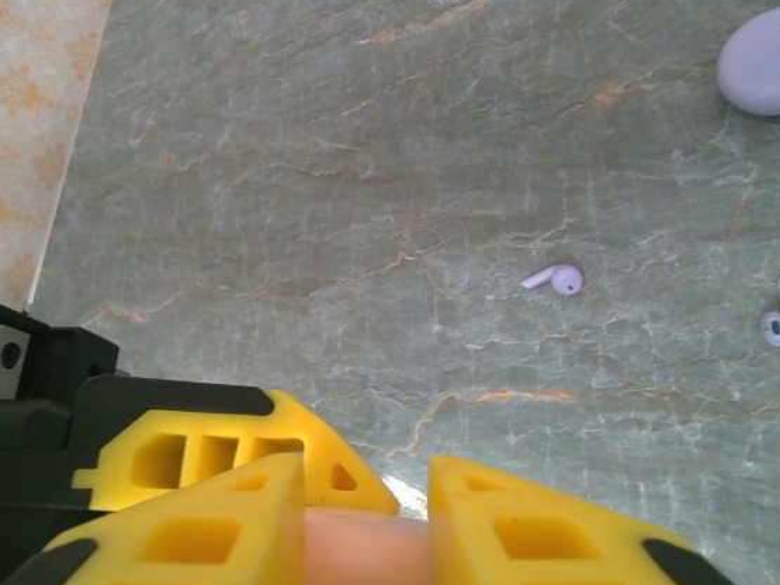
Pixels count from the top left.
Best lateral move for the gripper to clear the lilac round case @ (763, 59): left.
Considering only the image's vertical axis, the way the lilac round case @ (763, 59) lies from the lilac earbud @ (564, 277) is up.
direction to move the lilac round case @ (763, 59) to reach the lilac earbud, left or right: left
